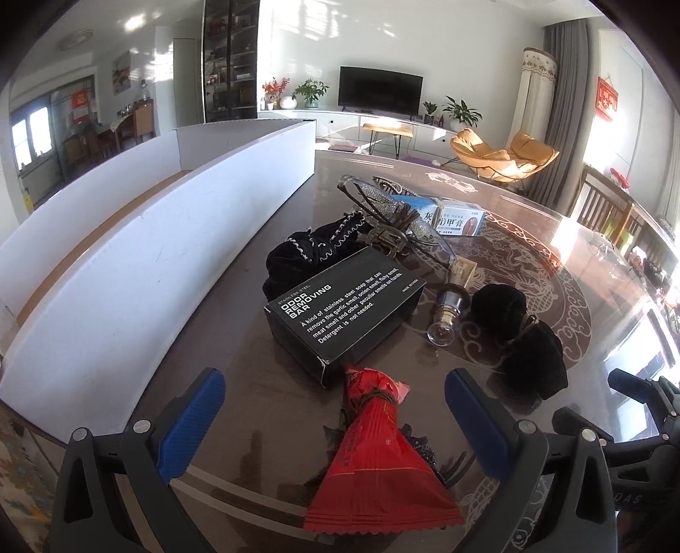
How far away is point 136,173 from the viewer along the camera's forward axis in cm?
33.9

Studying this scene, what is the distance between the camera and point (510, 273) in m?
0.263

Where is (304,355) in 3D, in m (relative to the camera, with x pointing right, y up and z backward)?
(-0.017, -0.035, -0.151)

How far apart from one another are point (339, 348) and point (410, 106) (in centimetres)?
296.7

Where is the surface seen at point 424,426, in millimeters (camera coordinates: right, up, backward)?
(57, -82, -143)

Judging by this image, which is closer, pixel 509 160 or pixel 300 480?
pixel 300 480

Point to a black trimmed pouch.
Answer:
(306, 255)

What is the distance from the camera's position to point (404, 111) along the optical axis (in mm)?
2200

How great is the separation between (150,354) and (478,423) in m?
0.190

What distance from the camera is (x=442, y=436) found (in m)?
0.138

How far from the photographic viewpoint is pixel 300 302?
0.163 metres

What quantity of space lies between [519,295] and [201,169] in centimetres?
26.6

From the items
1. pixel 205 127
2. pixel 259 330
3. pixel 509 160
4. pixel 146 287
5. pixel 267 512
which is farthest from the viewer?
pixel 509 160

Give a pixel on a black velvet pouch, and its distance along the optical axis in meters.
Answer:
(522, 340), 0.155 meters

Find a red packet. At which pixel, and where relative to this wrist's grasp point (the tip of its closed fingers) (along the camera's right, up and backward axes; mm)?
(378, 459), offset (14, -16, 62)

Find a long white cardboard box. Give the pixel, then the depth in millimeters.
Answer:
[127, 238], 109 millimeters

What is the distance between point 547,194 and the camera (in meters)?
1.758

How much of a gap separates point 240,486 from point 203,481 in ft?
0.075

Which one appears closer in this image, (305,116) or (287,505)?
(287,505)

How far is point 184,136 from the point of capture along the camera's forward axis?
396 millimetres

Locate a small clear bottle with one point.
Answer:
[446, 310]

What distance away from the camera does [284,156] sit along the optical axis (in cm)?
29.3
